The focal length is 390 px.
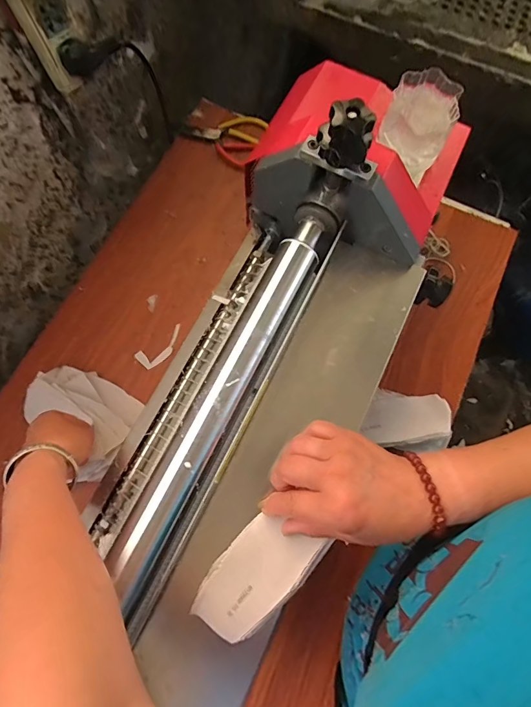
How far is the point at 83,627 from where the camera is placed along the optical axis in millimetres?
226

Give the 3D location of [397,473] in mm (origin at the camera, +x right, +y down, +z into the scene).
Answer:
(105, 96, 313)

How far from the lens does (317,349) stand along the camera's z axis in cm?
40.2

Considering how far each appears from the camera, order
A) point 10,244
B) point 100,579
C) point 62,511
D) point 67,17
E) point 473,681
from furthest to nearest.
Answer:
point 10,244
point 67,17
point 62,511
point 100,579
point 473,681

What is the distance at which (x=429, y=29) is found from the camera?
2.214 feet

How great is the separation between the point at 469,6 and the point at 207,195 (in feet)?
1.919

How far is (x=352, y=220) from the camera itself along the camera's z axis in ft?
1.335

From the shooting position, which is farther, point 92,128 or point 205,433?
point 92,128

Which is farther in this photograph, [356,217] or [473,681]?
[356,217]

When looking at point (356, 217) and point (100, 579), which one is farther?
point (356, 217)

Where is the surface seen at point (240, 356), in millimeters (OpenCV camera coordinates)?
(-23, 3, 355)

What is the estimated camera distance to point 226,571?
0.329 metres

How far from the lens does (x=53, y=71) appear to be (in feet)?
1.607

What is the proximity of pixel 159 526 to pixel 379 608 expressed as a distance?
22.3 centimetres

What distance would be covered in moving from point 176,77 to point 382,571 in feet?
3.037

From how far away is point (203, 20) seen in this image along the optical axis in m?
0.818

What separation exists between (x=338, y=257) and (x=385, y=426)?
0.240 metres

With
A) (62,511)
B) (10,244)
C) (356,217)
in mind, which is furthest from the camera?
(10,244)

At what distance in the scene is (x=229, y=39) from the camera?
972mm

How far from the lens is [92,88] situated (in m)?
0.618

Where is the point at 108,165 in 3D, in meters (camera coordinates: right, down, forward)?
(-0.264, -0.318, 0.662)

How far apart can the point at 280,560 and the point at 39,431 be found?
26.0cm

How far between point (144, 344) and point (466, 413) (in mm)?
1086
